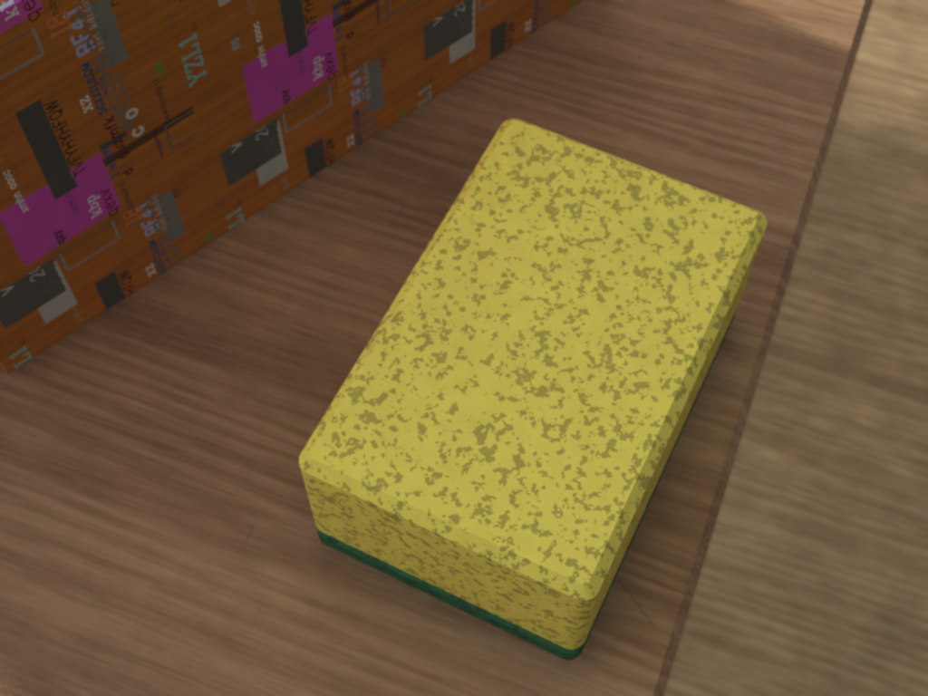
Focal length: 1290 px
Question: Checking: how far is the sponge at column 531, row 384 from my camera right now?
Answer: Depth: 229 mm.

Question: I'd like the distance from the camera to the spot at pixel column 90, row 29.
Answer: It's 220 mm away.

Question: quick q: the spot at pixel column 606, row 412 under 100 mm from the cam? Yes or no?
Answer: No.

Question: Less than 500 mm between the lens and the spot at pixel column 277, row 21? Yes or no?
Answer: Yes.

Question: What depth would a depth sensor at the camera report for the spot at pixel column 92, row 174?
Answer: It's 246 mm away.

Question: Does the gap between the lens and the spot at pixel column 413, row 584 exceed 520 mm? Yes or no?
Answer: No.

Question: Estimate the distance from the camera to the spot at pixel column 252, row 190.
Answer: Its depth is about 285 mm.

